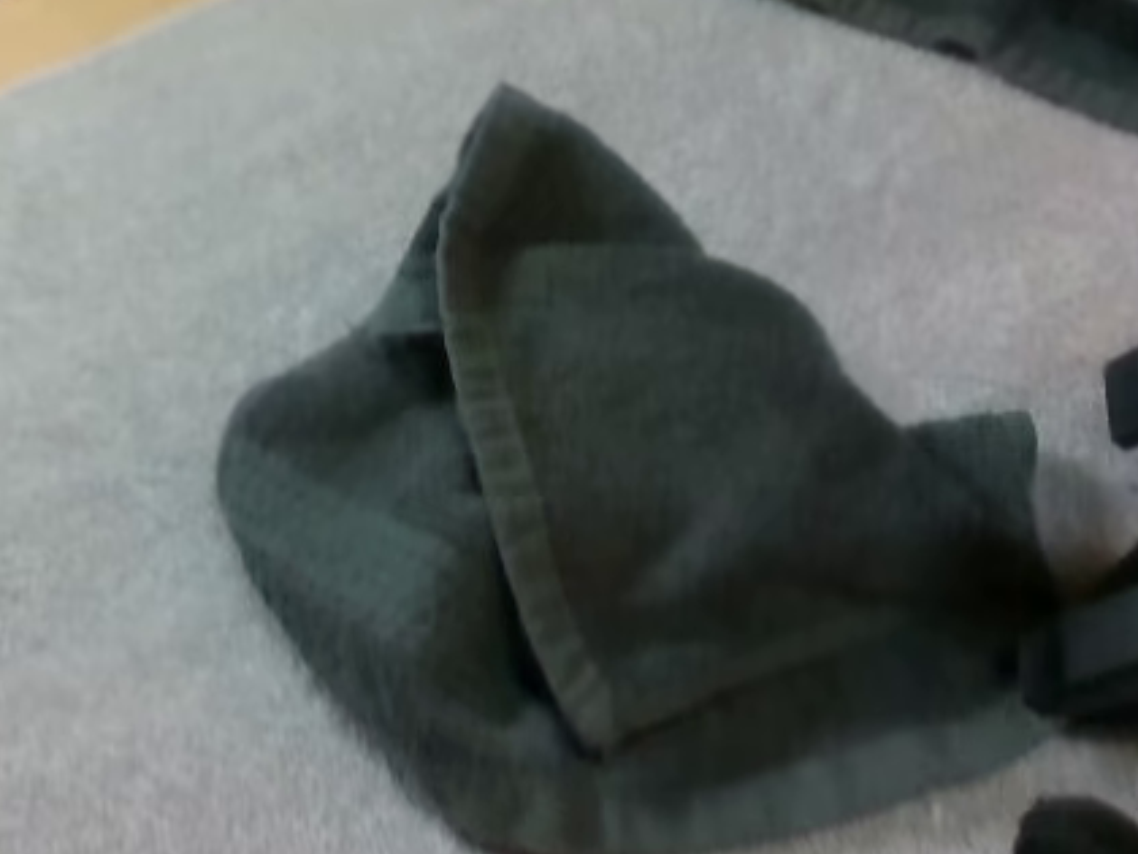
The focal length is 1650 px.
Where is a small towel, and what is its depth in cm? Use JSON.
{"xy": [643, 595], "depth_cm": 39.7}
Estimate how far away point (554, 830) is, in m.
0.384
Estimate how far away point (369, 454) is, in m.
0.434
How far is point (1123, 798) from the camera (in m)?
0.390
